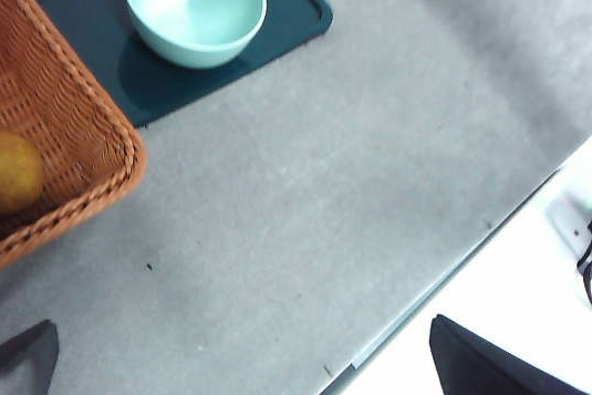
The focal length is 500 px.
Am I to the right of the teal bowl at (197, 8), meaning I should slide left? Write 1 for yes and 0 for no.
1
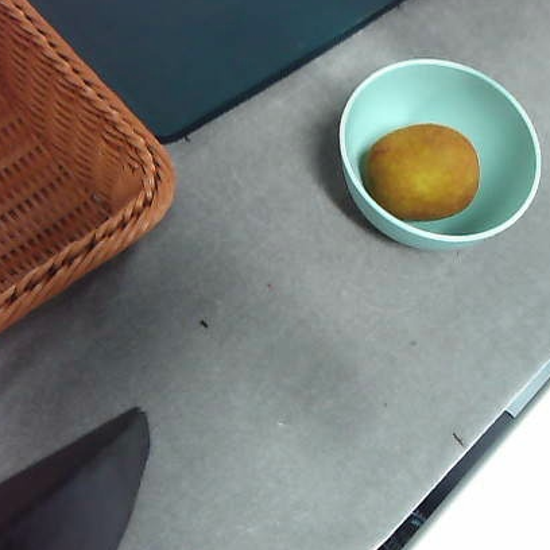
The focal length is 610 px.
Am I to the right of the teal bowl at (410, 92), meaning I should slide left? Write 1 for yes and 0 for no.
0
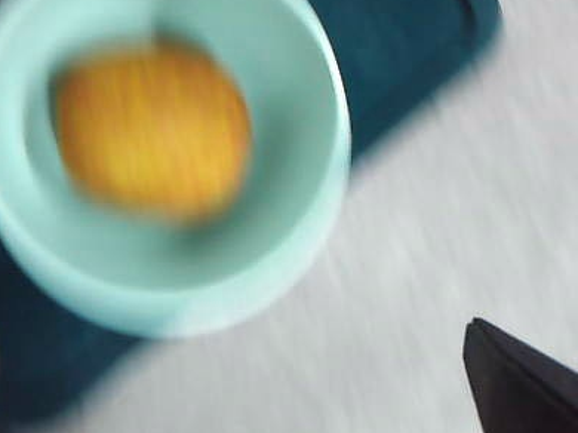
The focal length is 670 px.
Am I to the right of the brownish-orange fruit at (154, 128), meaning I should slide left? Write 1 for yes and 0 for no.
1
